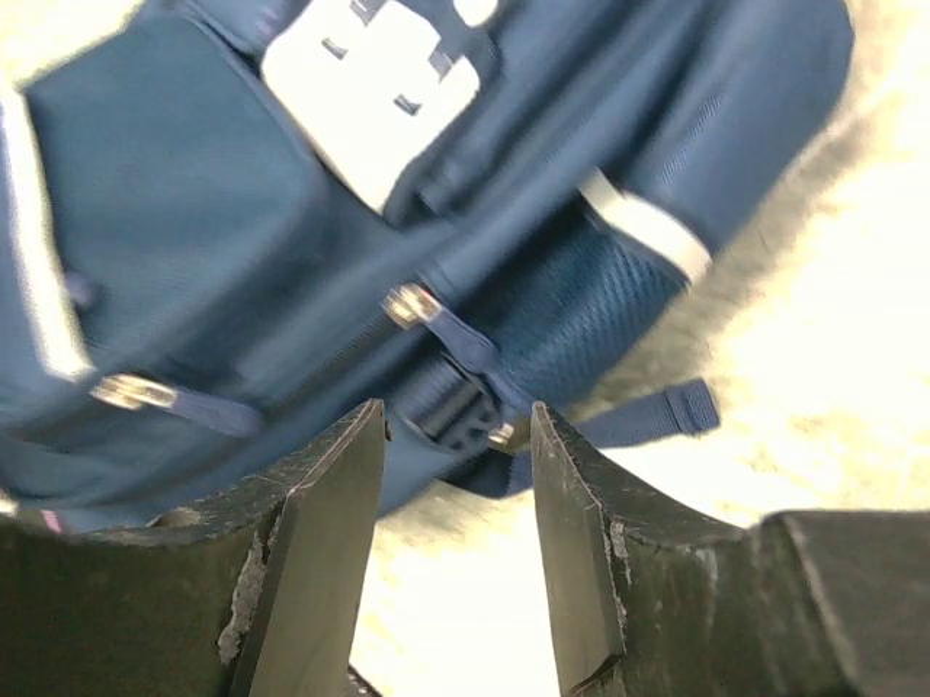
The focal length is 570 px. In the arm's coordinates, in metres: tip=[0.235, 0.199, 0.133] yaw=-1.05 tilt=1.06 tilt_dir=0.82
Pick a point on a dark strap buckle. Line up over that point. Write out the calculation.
Dark strap buckle: at (462, 408)
Spot straight below the gripper: (592, 413)
Offset right in the picture ≈ -0.025 m
Offset up in the picture ≈ 0.002 m
Picture right, in the arm's axes = (cos(yaw), sin(yaw)) = (cos(-1.05), sin(-1.05)) = (0.498, -0.867)
Picture up, in the arm's axes = (-sin(yaw), cos(yaw)) = (0.867, 0.498)
Move = offset right × picture right + offset up × picture up = -0.025 × (0.498, -0.867) + 0.002 × (0.867, 0.498) = (-0.011, 0.023) m
Goal = tip + move = (0.235, 0.199) + (-0.011, 0.023) = (0.224, 0.222) m
Length of the move = √((-0.011)² + 0.023²) = 0.025 m
Lined up already (within 0.02 m)? 0.025 ≥ 0.02, so no
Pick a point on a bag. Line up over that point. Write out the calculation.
Bag: at (191, 190)
Spot straight below the gripper: (592, 413)
Offset right in the picture ≈ -0.108 m
Offset up in the picture ≈ 0.079 m
Picture right, in the arm's axes = (cos(yaw), sin(yaw)) = (cos(-1.05), sin(-1.05)) = (0.498, -0.867)
Picture up, in the arm's axes = (-sin(yaw), cos(yaw)) = (0.867, 0.498)
Move = offset right × picture right + offset up × picture up = -0.108 × (0.498, -0.867) + 0.079 × (0.867, 0.498) = (0.015, 0.133) m
Goal = tip + move = (0.235, 0.199) + (0.015, 0.133) = (0.250, 0.332) m
Length of the move = √(0.015² + 0.133²) = 0.134 m
Lined up already (within 0.02 m)? 0.134 ≥ 0.02, so no
